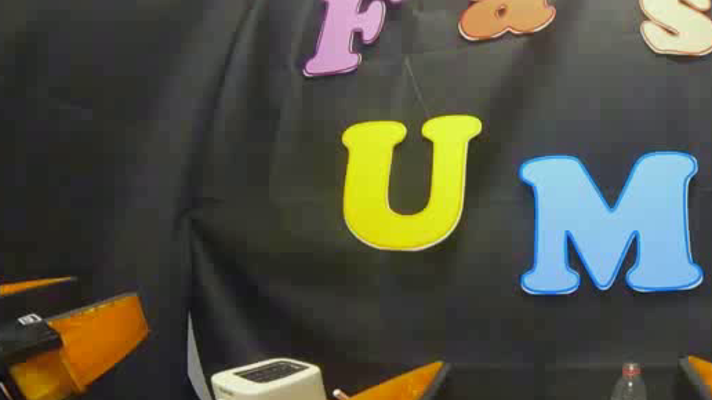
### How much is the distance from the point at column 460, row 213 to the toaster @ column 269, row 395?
0.545m

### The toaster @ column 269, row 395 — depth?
0.679m

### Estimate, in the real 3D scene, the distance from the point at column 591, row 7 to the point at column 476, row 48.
0.300m

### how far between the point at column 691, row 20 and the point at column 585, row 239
0.638m

